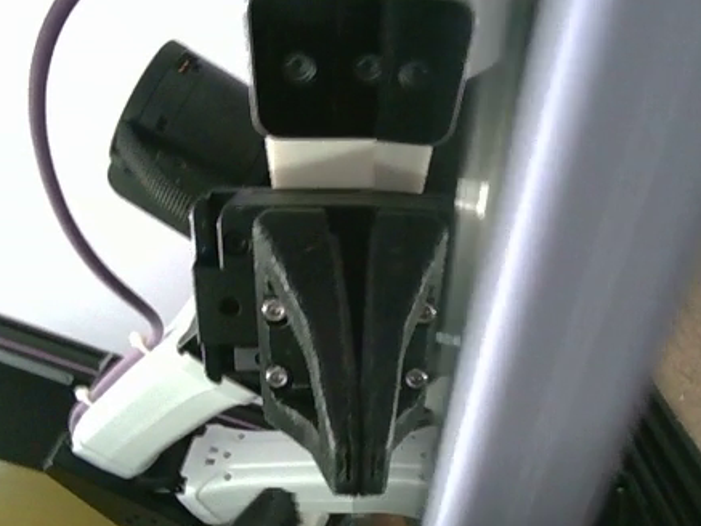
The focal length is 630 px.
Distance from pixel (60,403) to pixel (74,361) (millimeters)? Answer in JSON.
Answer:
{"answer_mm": 134}
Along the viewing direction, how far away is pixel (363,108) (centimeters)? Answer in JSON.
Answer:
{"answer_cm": 17.6}
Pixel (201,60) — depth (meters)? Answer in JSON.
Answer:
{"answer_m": 0.252}
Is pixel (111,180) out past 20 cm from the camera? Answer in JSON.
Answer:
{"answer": true}
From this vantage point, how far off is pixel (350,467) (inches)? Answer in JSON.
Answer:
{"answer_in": 5.1}
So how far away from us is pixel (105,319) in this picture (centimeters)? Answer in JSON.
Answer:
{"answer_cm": 76.7}
